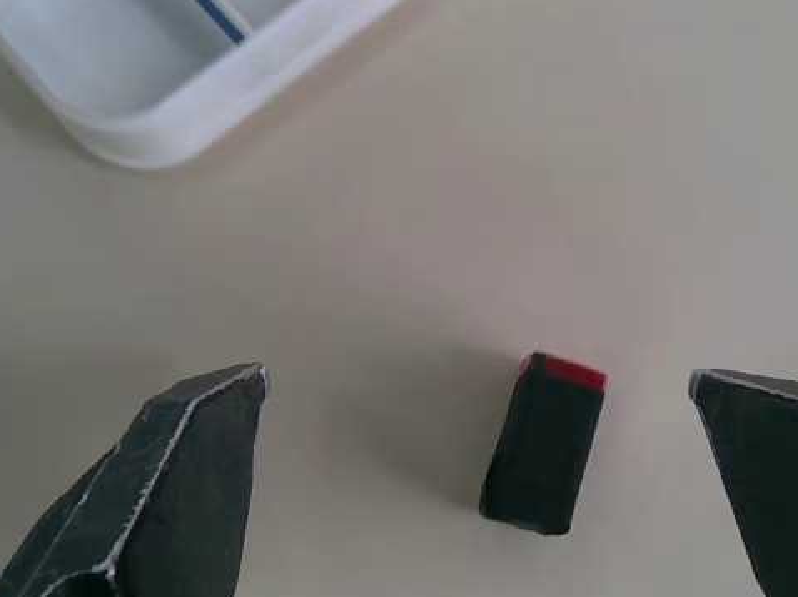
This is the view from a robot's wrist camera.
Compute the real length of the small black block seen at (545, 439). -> roughly 3.0 centimetres
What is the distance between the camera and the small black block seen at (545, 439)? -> roughly 11.6 centimetres
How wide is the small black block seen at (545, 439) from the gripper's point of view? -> roughly 1.6 centimetres
